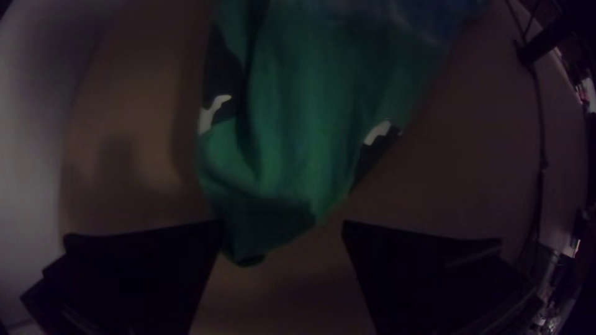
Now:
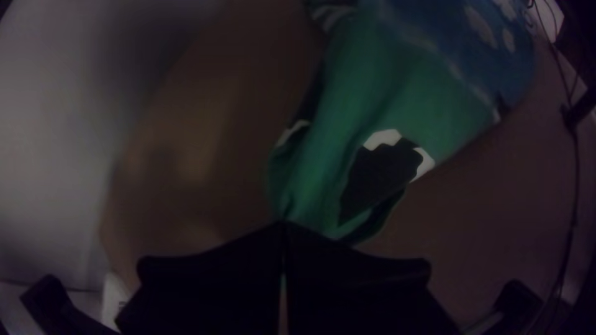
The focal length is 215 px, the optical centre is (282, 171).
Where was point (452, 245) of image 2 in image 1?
[384, 196]
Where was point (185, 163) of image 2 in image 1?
[106, 156]
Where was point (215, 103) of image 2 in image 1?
[125, 89]
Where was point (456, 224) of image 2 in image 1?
[385, 171]
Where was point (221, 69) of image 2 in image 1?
[130, 53]
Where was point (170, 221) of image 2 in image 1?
[105, 216]
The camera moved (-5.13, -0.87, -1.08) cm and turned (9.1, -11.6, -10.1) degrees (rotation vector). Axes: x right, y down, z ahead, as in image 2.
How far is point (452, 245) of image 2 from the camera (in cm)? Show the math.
Same point in image 1: (384, 196)
Lens distortion: too large to triangulate
Depth by eye ~ 14.0 cm
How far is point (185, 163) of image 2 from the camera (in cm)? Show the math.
Same point in image 1: (106, 156)
Lens distortion: too large to triangulate
Depth by eye ~ 27.9 cm
